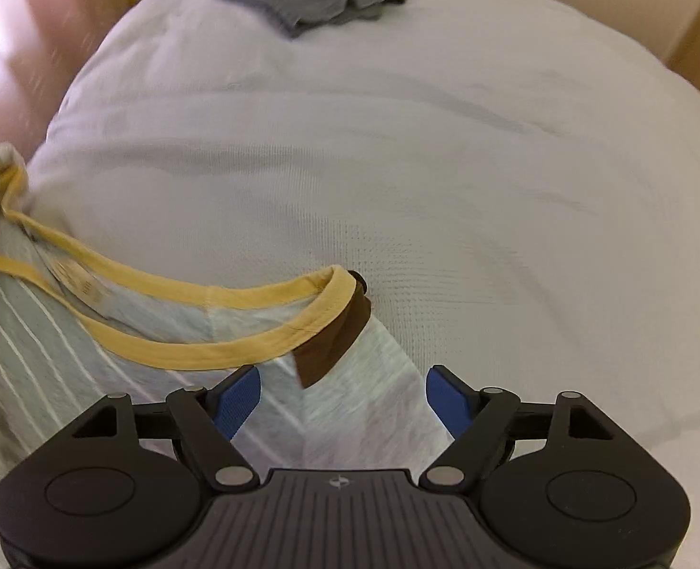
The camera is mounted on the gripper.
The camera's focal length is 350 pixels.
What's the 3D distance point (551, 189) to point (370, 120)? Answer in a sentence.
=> A string stretched from point (551, 189) to point (370, 120) would measure 16.0 centimetres.
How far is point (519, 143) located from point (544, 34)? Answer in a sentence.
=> As the crow flies, point (519, 143) to point (544, 34) is 29.2 centimetres.
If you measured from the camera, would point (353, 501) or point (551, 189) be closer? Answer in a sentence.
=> Out of point (353, 501) and point (551, 189), closest to the camera is point (353, 501).
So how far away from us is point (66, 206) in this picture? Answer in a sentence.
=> The camera sees point (66, 206) at a depth of 20.7 centimetres.
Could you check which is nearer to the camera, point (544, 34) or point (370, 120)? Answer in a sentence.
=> Of point (544, 34) and point (370, 120), the camera is closer to point (370, 120).
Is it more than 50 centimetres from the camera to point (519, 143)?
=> no
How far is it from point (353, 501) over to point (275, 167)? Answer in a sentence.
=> The segment joining point (353, 501) and point (275, 167) has a length of 22.6 centimetres.
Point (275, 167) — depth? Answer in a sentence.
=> Along the camera's viewing axis, point (275, 167) is 23.6 centimetres out.
